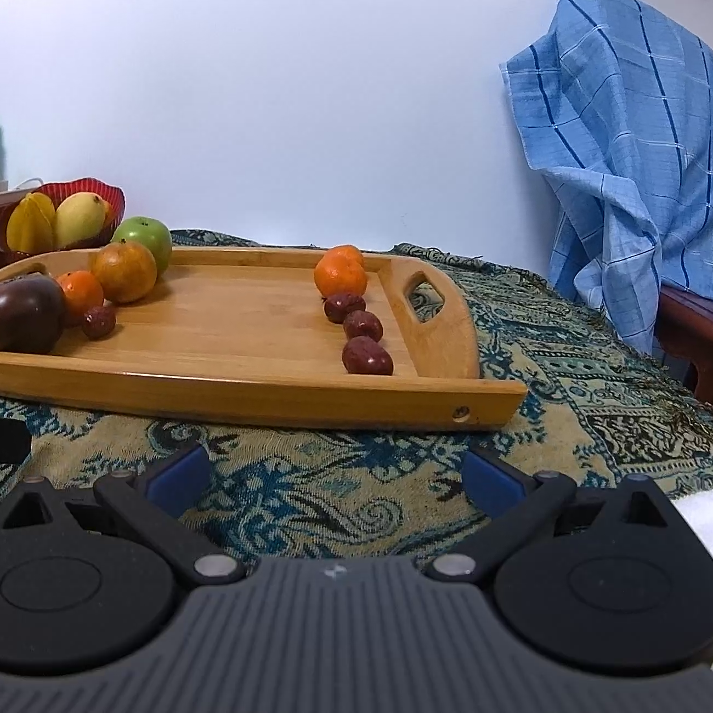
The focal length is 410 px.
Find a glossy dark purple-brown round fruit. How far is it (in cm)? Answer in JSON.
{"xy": [364, 355], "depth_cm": 19.9}
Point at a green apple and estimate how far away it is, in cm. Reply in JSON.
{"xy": [145, 231], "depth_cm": 31.5}
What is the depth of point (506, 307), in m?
0.37
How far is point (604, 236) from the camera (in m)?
0.51
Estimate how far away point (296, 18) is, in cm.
55.1
